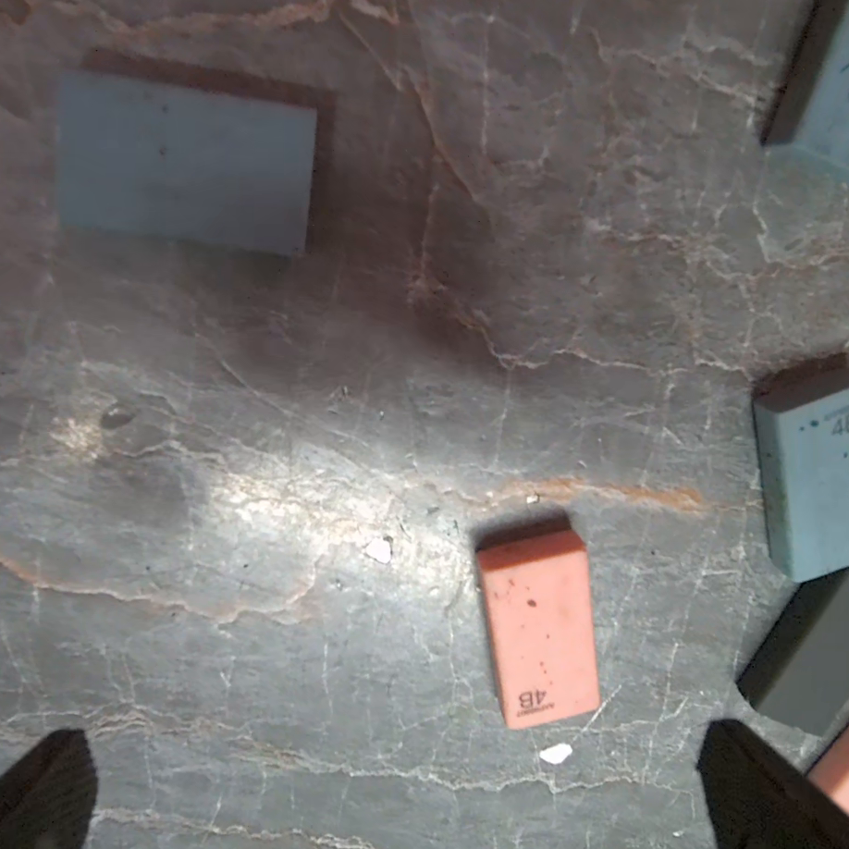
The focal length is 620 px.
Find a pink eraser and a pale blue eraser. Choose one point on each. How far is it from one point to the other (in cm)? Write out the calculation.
Pink eraser: pixel (535, 574), depth: about 14.5 cm
Pale blue eraser: pixel (818, 432), depth: about 14.3 cm
Offset in the image plane: about 7.2 cm
Depth offset = 14.5 - 14.3 = 0.2 cm
Straight-line distance = sqrt(offset in the image plane^2 + depth offset^2) = sqrt(7.2^2 + 0.2^2) = 7.2 cm
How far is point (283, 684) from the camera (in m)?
0.157
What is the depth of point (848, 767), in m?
0.179
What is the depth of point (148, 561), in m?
0.143
